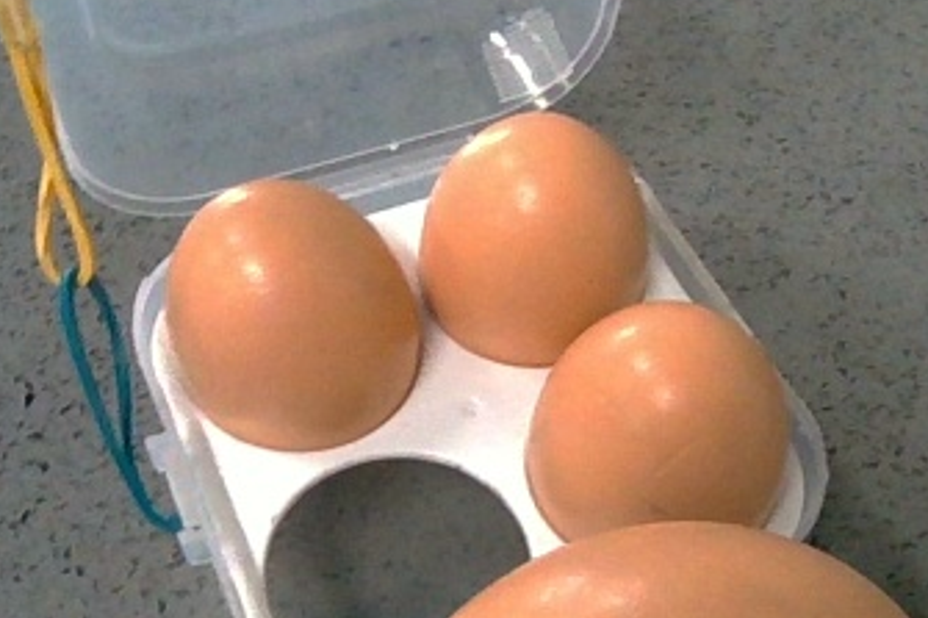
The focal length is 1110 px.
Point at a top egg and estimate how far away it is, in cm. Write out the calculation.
Pixel: (295, 309)
Edge pixels: (293, 184), (293, 450)
Size in pixels = 450 - 184 = 266 px
Real size ≈ 4.3 cm
Depth = focal length · real size / size in pixels = 1110 · 4.3 / 266 = 17.9 cm
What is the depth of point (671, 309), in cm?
17.2
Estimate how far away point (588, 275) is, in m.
0.189
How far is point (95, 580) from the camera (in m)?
0.199
